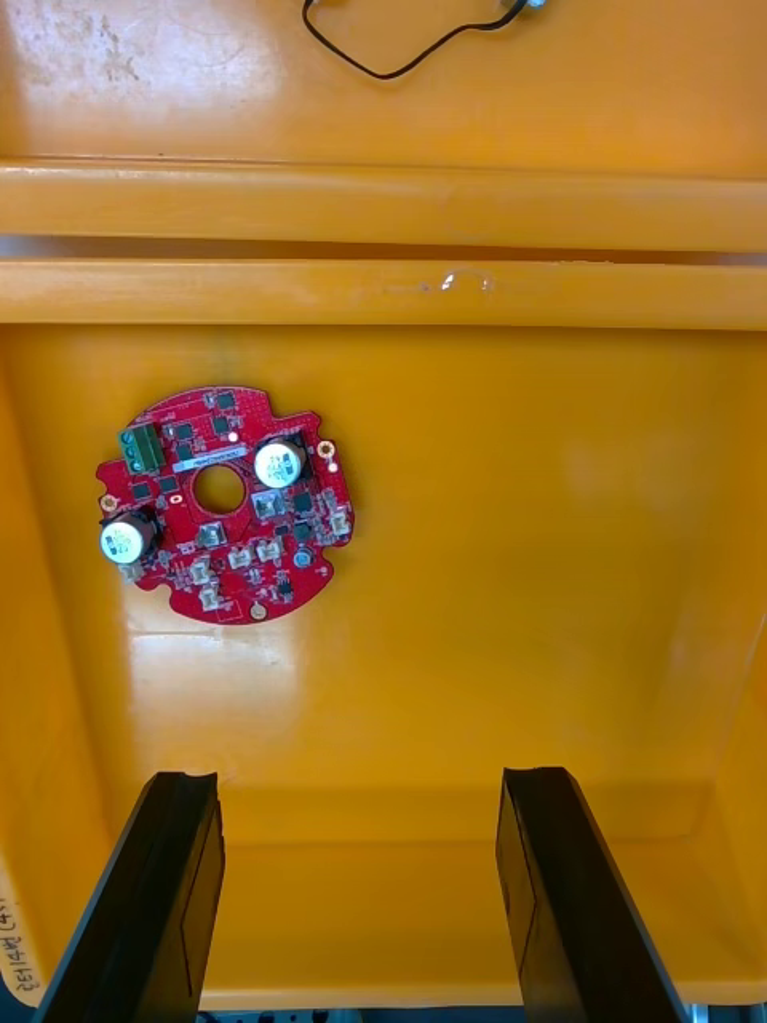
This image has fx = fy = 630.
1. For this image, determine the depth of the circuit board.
23.4 cm
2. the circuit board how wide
9.2 cm
